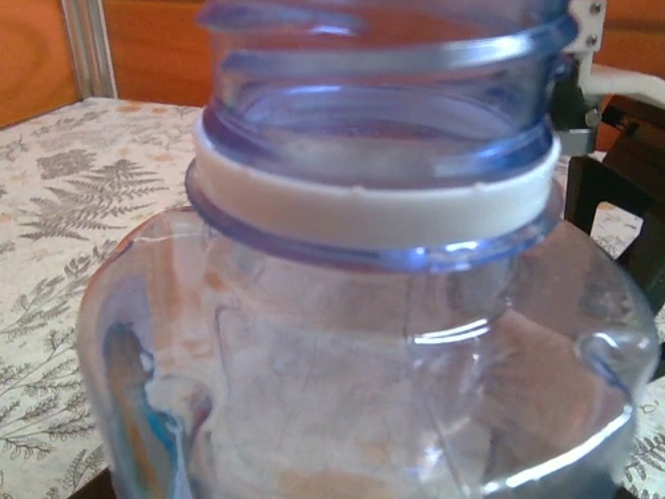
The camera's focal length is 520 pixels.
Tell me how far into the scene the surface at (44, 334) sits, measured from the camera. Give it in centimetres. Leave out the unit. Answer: 27.2
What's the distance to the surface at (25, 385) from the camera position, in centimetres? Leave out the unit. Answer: 24.2
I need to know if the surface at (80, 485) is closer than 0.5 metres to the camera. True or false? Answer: True
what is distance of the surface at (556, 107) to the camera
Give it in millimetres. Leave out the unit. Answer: 173
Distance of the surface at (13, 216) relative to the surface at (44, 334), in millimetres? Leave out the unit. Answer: 159
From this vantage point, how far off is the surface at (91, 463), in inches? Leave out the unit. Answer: 8.1
